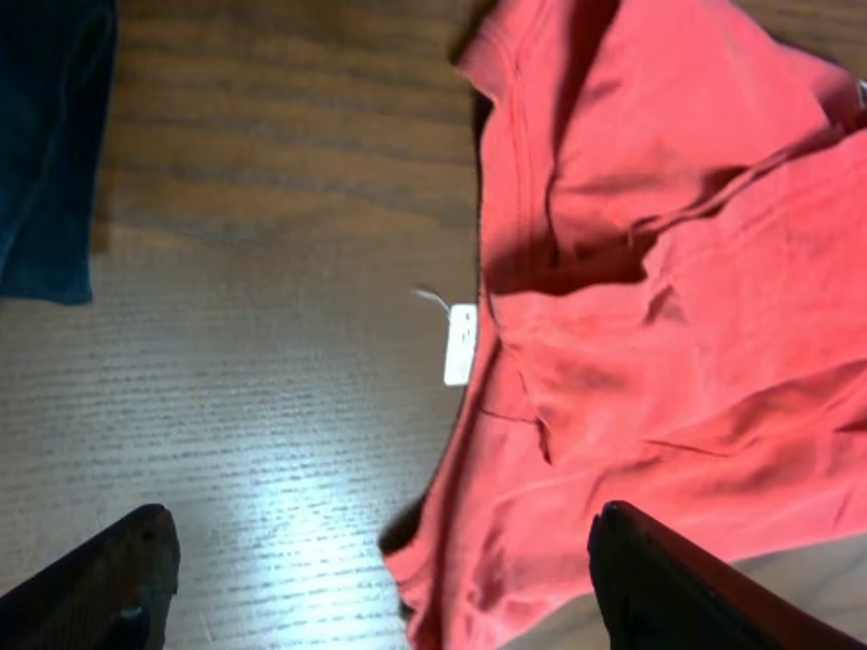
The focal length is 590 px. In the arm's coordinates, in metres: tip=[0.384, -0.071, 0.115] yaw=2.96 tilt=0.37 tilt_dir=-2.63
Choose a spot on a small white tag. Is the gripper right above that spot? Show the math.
Small white tag: at (463, 313)
Where the gripper would land: (282, 344)
Error right in the picture ≈ 0.071 m
Error up in the picture ≈ 0.008 m
Picture right, in the arm's axes = (cos(yaw), sin(yaw)) = (cos(2.96), sin(2.96)) = (-0.984, 0.181)
Picture up, in the arm's axes = (-sin(yaw), cos(yaw)) = (-0.181, -0.984)
Move = error right × picture right + error up × picture up = 0.071 × (-0.984, 0.181) + 0.008 × (-0.181, -0.984) = (-0.071, 0.005) m
Goal = tip + move = (0.384, -0.071) + (-0.071, 0.005) = (0.313, -0.066) m
Length of the move = √((-0.071)² + 0.005²) = 0.071 m
Lined up (within 0.02 m)? 0.071 ≥ 0.02, so no
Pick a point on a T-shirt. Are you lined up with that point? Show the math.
T-shirt: at (716, 380)
Where the gripper would land: (282, 344)
Error right in the picture ≈ 0.197 m
Error up in the picture ≈ -0.029 m
Picture right, in the arm's axes = (cos(yaw), sin(yaw)) = (cos(2.96), sin(2.96)) = (-0.984, 0.181)
Picture up, in the arm's axes = (-sin(yaw), cos(yaw)) = (-0.181, -0.984)
Move = error right × picture right + error up × picture up = 0.197 × (-0.984, 0.181) + (-0.029) × (-0.181, -0.984) = (-0.189, 0.064) m
Goal = tip + move = (0.384, -0.071) + (-0.189, 0.064) = (0.195, -0.007) m
Length of the move = √((-0.189)² + 0.064²) = 0.200 m
Lined up (within 0.02 m)? 0.200 ≥ 0.02, so no
